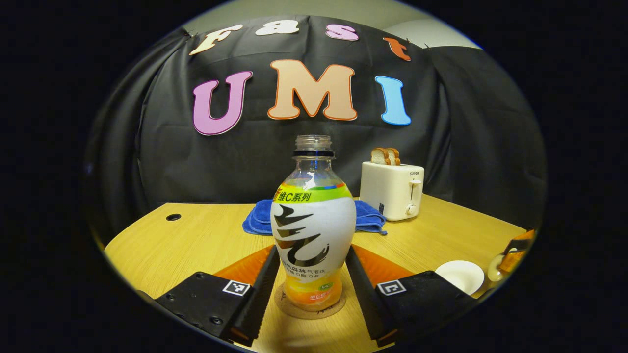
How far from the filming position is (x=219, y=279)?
0.213 feet

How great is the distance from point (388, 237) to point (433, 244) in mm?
112

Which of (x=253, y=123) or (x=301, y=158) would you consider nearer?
(x=301, y=158)

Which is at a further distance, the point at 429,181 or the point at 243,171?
the point at 429,181

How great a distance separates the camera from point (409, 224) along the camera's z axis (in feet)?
1.10

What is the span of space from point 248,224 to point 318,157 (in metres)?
0.31

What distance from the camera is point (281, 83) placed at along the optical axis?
47.3cm

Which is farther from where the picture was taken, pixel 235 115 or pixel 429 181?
pixel 429 181

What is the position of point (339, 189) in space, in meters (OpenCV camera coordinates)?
(0.017, 0.008, 0.101)

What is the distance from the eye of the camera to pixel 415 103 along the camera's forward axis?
591 millimetres

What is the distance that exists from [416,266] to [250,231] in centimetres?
33.8

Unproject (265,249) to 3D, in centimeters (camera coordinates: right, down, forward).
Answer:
(-4.4, 7.5, 12.7)

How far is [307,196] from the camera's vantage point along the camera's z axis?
0.09 meters

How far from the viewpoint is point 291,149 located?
54.5 cm

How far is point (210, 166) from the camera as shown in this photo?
1.612 ft

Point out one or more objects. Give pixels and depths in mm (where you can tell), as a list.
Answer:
- white wrapper (313, 230): 89 mm
- round cork coaster (288, 306)
- pale wooden table (186, 245)

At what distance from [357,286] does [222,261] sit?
0.761 feet

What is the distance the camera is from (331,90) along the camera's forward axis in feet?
1.72
